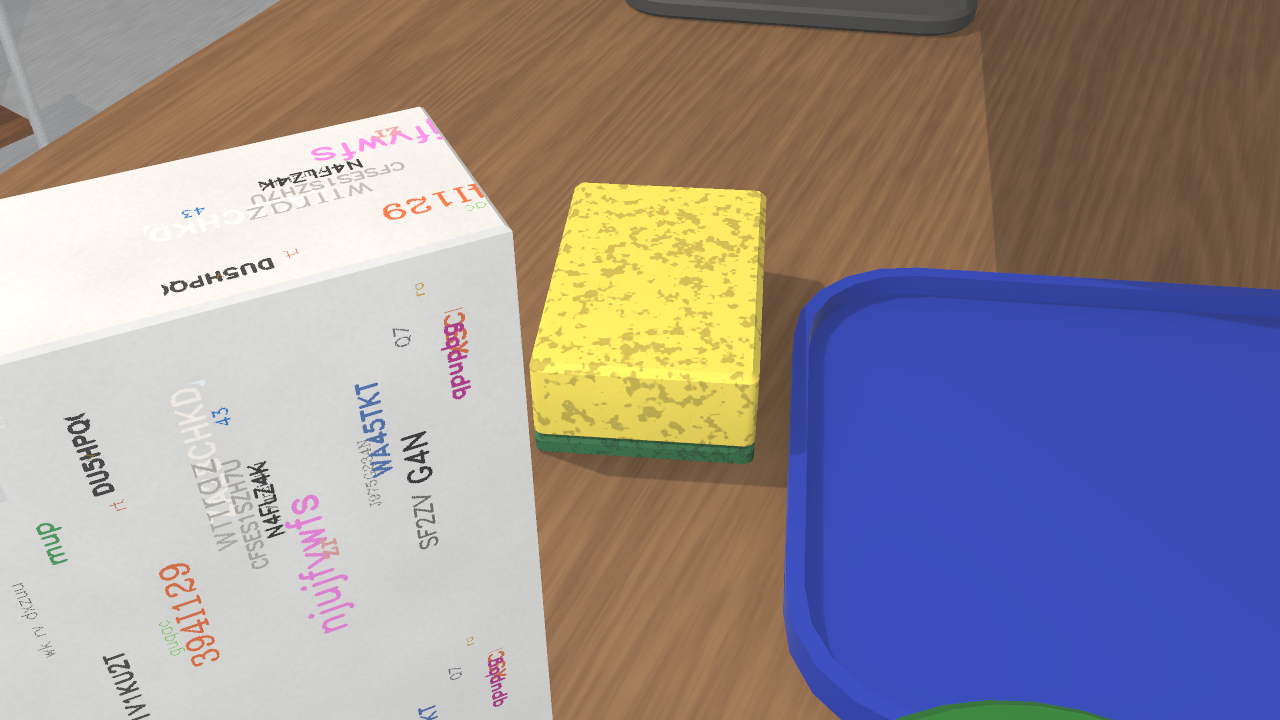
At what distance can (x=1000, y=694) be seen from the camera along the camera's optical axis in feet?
0.991

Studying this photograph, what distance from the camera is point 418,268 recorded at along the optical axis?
169 mm

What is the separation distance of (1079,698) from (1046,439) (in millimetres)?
91

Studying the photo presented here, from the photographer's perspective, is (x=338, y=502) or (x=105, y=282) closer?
(x=105, y=282)

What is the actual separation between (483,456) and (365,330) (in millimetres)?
33

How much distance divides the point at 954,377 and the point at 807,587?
3.93 inches

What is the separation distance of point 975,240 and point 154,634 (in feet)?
1.120

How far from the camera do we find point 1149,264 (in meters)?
0.444

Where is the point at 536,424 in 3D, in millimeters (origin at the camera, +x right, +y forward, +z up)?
(-30, 365, -19)

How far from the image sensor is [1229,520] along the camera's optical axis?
1.133 ft

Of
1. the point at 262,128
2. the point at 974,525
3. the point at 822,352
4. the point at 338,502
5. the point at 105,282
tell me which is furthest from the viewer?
the point at 262,128

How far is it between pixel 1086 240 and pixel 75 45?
1973mm

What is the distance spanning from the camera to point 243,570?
0.614 ft

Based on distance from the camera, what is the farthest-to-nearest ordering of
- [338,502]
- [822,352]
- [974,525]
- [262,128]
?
1. [262,128]
2. [822,352]
3. [974,525]
4. [338,502]

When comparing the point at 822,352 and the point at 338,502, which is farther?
the point at 822,352

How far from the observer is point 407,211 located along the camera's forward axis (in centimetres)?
17.5

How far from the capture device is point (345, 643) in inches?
8.11

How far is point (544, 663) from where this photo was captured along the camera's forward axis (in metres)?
0.233

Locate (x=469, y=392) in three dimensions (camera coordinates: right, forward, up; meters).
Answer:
(-0.025, 0.186, -0.005)

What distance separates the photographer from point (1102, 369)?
395 millimetres

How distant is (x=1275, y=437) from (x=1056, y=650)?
0.372ft

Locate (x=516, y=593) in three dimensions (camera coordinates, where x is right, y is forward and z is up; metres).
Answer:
(-0.021, 0.218, -0.040)

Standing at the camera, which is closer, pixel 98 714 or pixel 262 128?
pixel 98 714
